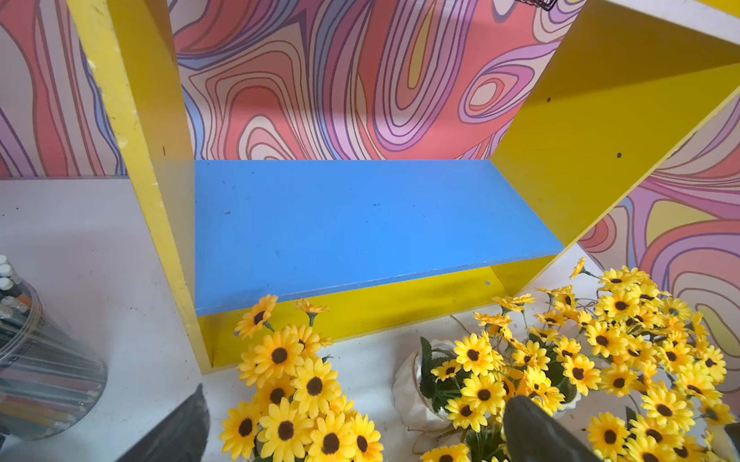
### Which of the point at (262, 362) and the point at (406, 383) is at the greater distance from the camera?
Of the point at (262, 362) and the point at (406, 383), the camera is farther from the point at (406, 383).

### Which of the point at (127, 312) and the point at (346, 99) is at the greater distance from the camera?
Of the point at (127, 312) and the point at (346, 99), the camera is farther from the point at (346, 99).

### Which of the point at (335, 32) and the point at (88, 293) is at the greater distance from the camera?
Of the point at (335, 32) and the point at (88, 293), the camera is farther from the point at (335, 32).

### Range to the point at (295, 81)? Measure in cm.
The point at (295, 81) appears at a camera distance of 54.2 cm.

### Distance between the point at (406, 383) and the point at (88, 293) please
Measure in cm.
Going straight from the point at (406, 383) to the point at (88, 293) covers 42.2 cm.

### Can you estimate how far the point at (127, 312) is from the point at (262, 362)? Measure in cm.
From the point at (262, 362) to the point at (127, 312) it is 27.9 cm.

